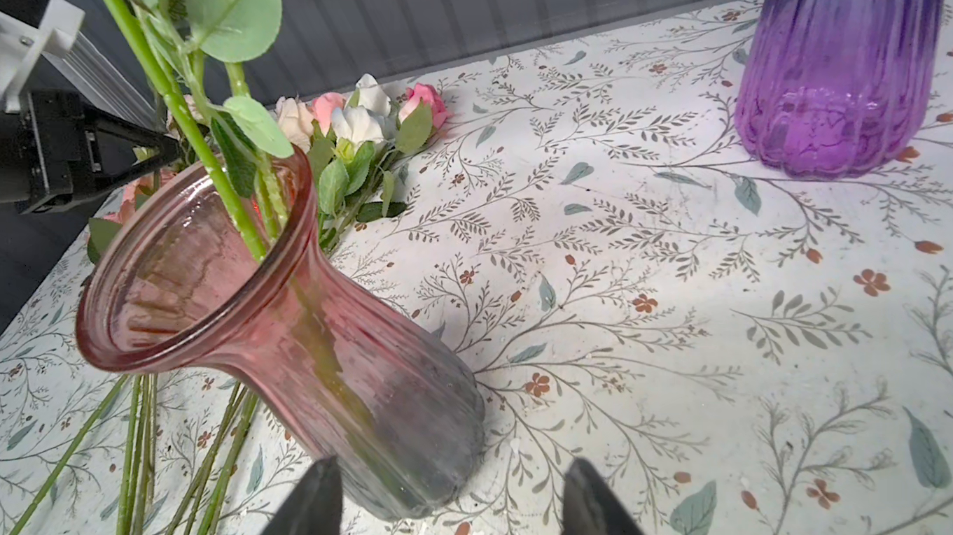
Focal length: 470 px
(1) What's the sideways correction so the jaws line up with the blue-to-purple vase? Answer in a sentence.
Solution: In the left-right direction, the blue-to-purple vase is displaced from the claw by 8.9 in right.
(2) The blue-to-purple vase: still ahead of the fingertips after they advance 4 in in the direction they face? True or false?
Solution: True
